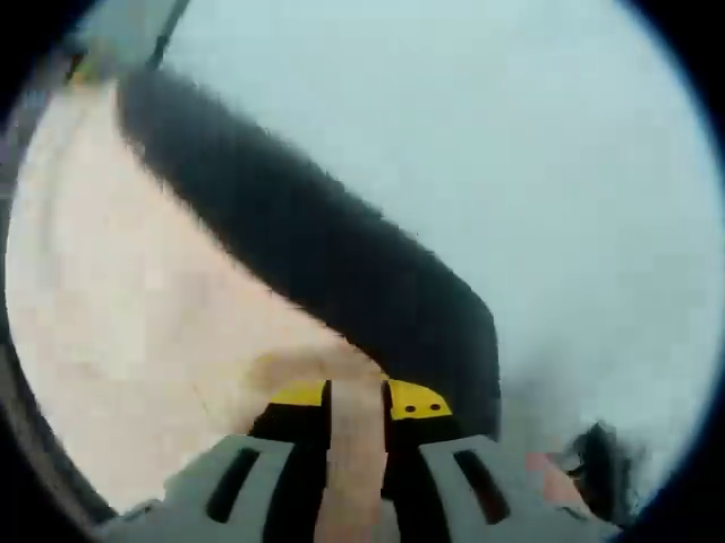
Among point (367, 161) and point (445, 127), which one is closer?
point (445, 127)

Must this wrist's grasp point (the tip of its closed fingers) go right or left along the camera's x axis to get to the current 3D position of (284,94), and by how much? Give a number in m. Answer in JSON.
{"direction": "left", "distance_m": 0.137}

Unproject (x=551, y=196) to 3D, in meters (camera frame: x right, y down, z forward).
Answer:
(0.251, -0.099, 0.230)

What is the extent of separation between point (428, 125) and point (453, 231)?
151 millimetres

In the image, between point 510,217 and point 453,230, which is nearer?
point 510,217

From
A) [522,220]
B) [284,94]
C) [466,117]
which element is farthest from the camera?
[284,94]

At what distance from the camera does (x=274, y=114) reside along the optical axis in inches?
12.88

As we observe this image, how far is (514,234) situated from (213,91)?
643 mm

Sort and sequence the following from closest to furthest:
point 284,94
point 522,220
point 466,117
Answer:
point 466,117
point 522,220
point 284,94

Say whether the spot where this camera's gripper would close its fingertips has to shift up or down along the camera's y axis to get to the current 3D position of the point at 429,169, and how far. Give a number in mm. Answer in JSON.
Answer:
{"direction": "up", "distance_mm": 191}

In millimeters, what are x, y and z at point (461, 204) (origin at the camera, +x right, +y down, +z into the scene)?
(135, -90, 294)

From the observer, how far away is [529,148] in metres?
0.216

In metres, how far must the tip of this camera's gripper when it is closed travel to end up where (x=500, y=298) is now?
0.294

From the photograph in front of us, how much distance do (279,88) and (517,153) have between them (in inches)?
14.85

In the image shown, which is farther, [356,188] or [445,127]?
[356,188]

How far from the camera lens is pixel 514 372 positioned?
15.40 inches

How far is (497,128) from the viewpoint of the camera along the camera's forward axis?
223 millimetres

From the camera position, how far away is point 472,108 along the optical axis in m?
0.223

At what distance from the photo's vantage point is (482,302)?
0.349m

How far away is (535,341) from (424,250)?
0.901 feet

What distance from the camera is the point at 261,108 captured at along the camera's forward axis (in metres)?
0.328

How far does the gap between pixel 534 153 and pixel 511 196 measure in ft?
0.228

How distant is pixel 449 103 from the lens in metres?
0.233

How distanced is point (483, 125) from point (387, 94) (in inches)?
5.15

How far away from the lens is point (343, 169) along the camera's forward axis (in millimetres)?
336

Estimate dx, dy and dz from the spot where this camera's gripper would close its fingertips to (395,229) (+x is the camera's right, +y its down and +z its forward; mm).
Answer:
(41, -118, 224)

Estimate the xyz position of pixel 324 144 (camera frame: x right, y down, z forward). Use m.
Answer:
(-0.055, -0.193, 0.326)
